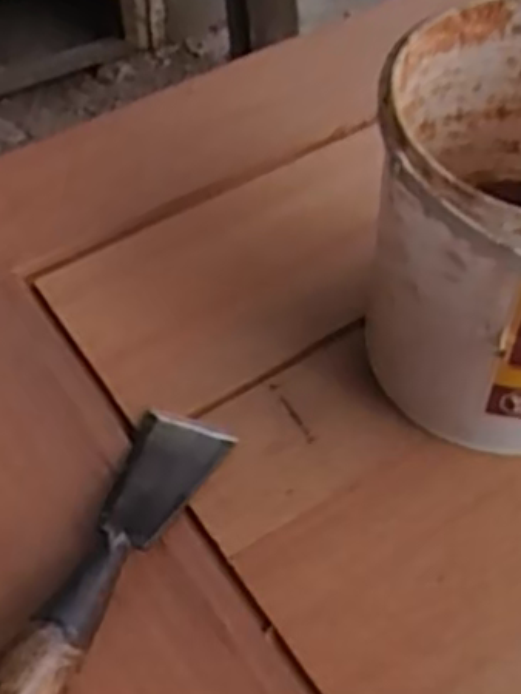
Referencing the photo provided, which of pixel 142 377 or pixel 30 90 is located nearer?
pixel 142 377

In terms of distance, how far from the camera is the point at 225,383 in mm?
604

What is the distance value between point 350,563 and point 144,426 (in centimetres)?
15.1

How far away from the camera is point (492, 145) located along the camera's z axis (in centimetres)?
59.8

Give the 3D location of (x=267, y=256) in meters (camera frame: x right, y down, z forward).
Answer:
(0.005, -0.061, 0.659)

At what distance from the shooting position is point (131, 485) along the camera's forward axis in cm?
54.1

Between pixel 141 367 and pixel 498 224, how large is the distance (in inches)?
10.85

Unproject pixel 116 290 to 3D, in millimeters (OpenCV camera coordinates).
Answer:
(-96, -37, 652)

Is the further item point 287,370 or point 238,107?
point 238,107

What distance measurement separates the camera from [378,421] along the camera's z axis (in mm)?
582

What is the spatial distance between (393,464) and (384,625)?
0.099 meters

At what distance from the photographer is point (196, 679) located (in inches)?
18.97

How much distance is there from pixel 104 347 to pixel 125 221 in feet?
0.342

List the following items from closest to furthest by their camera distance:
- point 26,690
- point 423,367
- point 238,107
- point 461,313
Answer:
point 26,690 → point 461,313 → point 423,367 → point 238,107

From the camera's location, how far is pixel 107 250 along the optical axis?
2.196 feet

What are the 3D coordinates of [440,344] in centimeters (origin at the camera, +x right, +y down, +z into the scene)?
(9.8, -0.1, 51.3)

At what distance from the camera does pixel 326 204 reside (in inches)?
27.14

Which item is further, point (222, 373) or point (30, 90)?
point (30, 90)

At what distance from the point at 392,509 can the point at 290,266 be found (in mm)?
194

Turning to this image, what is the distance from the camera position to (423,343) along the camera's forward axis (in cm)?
52.4

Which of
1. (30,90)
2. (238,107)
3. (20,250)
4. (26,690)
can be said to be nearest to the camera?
(26,690)

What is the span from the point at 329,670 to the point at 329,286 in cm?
26.0

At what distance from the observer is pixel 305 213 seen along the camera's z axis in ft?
2.246
